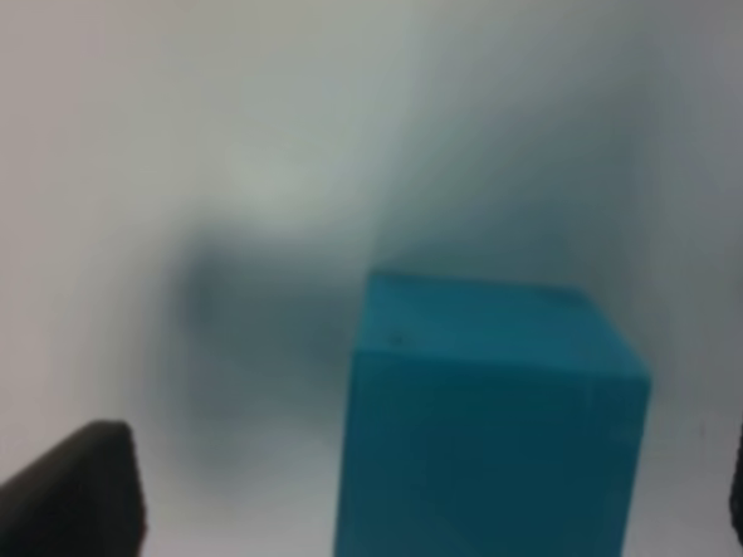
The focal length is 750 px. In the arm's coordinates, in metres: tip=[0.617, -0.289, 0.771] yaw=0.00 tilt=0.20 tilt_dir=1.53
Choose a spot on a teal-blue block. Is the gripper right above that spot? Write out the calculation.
Teal-blue block: pixel (489, 418)
Going straight down, the gripper lands at: (429, 454)
Offset right in the picture ≈ 0.007 m
Offset up in the picture ≈ 0.013 m
Picture right, in the arm's axes = (cos(yaw), sin(yaw)) = (cos(0.00), sin(0.00)) = (1.000, 0.000)
Picture up, in the arm's axes = (-sin(yaw), cos(yaw)) = (0.000, 1.000)
Move = offset right · picture right + offset up · picture up = 0.007 · (1.000, 0.000) + 0.013 · (0.000, 1.000) = (0.007, 0.013) m
Target = tip + move = (0.617, -0.289) + (0.007, 0.013) = (0.624, -0.276) m
Length of the move = √(0.007² + 0.013²) = 0.015 m
Lined up (within 0.02 m)? 0.015 < 0.02, so yes
